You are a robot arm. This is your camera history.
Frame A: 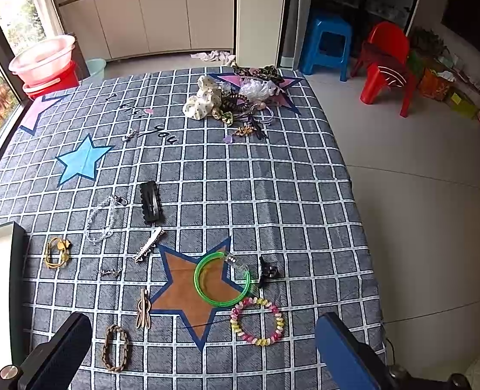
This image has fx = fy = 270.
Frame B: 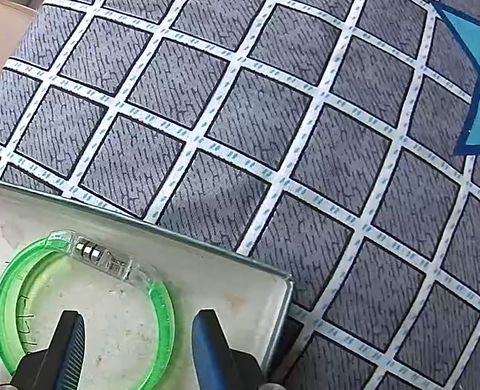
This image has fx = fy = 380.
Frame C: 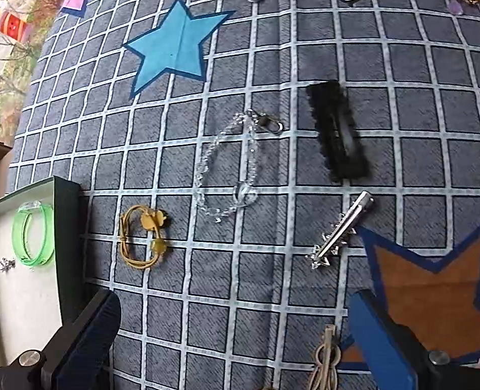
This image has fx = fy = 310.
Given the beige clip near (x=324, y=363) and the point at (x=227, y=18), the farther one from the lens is the point at (x=227, y=18).
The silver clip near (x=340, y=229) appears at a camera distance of 8.0 inches.
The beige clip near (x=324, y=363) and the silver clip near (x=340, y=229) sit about 3.8 inches from each other.
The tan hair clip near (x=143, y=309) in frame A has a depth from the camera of 12.4 inches.
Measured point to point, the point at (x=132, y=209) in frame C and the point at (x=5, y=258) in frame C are 9.4 inches apart.
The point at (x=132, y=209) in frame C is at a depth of 9.9 inches.
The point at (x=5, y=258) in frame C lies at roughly 12.5 inches from the camera.
